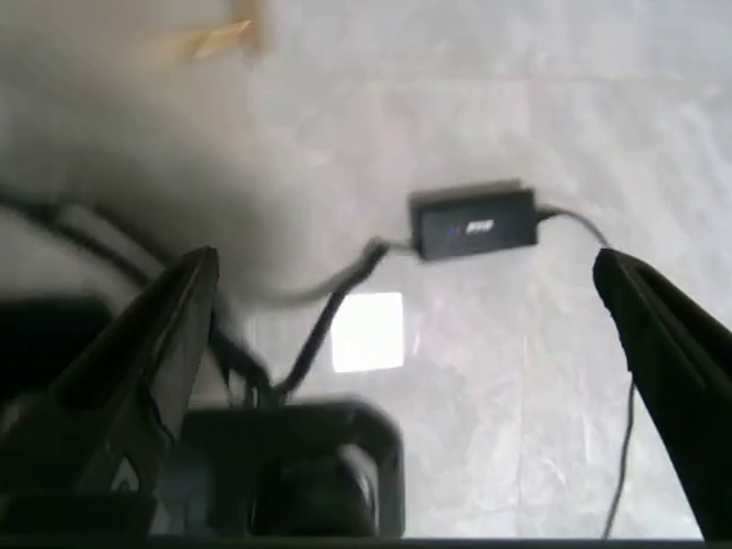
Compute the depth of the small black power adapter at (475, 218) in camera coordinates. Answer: I'd estimate 78.9 centimeters.
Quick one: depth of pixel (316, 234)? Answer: Estimated at 80.8 centimeters.
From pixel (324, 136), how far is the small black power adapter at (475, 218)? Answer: I get 27.0 centimeters.
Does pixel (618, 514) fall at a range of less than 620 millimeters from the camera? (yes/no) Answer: No
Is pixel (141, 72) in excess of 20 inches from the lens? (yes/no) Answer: Yes
